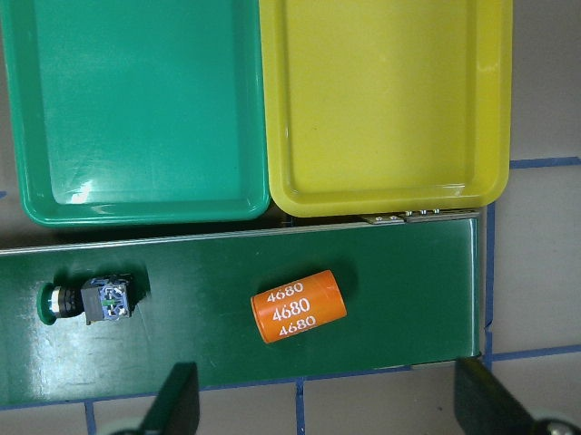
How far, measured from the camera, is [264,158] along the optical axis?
436 mm

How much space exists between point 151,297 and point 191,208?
0.100 meters

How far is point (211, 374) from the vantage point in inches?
16.42

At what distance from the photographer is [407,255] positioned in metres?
0.418

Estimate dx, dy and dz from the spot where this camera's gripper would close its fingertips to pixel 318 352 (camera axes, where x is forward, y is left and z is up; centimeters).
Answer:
(26.4, -1.4, -7.8)

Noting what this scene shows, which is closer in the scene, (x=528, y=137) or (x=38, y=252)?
(x=38, y=252)

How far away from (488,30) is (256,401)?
0.488 meters

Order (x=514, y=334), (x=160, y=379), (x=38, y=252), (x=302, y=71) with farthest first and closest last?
(x=514, y=334), (x=302, y=71), (x=160, y=379), (x=38, y=252)

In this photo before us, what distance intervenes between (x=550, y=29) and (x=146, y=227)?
0.500 m

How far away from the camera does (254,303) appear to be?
0.399m

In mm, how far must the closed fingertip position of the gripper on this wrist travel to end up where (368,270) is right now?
264

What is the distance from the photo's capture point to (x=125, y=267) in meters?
0.397

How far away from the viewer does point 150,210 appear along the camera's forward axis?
0.441 m

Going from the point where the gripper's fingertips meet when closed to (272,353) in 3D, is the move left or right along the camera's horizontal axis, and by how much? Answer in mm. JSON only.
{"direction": "left", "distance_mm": 31}

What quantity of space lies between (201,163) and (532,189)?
0.383 meters

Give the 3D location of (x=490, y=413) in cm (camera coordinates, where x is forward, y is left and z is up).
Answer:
(11.8, -5.6, -5.5)

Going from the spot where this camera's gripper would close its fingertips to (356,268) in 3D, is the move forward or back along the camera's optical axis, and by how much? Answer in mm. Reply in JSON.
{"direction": "forward", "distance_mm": 255}

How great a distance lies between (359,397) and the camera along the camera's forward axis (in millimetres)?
511

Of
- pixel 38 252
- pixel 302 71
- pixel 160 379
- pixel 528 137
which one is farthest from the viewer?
pixel 528 137

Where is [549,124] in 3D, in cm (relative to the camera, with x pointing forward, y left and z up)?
(48.7, -29.8, 10.8)

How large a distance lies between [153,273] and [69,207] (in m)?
0.129

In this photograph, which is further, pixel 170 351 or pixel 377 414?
pixel 377 414

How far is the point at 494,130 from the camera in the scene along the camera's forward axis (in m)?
0.457

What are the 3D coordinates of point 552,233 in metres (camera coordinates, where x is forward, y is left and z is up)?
(0.507, -0.313, -0.019)

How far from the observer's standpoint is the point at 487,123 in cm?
46.3

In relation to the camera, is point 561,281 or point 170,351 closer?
point 170,351

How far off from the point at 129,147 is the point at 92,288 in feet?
0.503
